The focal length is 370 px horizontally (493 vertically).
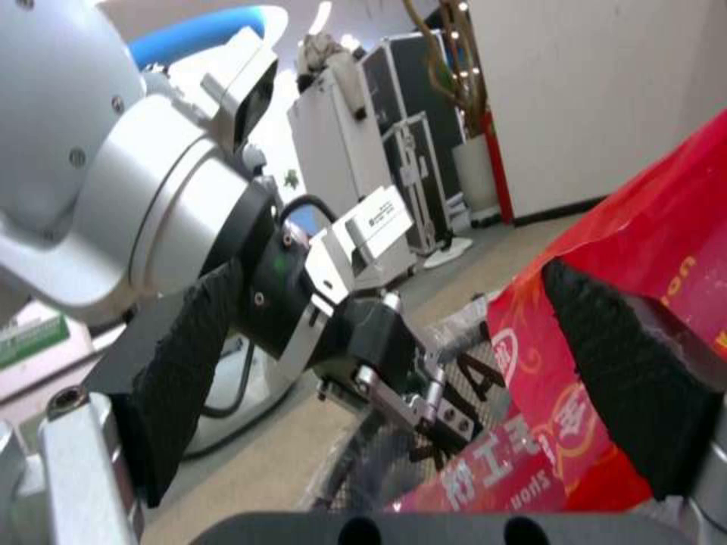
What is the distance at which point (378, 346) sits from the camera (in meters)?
0.175

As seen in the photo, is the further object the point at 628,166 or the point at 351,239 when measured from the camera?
the point at 628,166

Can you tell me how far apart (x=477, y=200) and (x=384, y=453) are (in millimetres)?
2267

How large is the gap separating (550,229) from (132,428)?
192.6 centimetres

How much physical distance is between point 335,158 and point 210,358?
1.938 meters

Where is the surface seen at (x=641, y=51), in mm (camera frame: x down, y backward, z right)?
(-681, -1525, 1146)

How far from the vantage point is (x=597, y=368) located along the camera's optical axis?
0.098m

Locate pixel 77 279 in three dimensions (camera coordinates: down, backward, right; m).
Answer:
(0.003, -0.168, -0.131)

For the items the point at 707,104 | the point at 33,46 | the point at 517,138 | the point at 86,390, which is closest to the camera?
the point at 86,390

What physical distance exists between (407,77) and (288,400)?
80.01 inches

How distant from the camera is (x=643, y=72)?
1.539 meters

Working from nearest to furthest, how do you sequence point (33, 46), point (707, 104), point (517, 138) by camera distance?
point (33, 46) < point (707, 104) < point (517, 138)

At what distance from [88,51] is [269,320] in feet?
0.412

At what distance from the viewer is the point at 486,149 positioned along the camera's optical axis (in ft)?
7.360

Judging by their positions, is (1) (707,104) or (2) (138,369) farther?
(1) (707,104)

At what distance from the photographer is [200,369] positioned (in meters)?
0.100

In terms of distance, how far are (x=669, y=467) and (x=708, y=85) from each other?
193.0 cm

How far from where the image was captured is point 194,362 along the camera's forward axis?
96 millimetres

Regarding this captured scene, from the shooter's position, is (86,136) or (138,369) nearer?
(138,369)

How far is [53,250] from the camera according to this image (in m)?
0.170

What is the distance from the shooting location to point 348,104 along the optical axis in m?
1.925

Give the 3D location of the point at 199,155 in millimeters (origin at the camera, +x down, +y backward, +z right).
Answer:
(-43, -181, -81)

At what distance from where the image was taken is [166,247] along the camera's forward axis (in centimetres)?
17.5
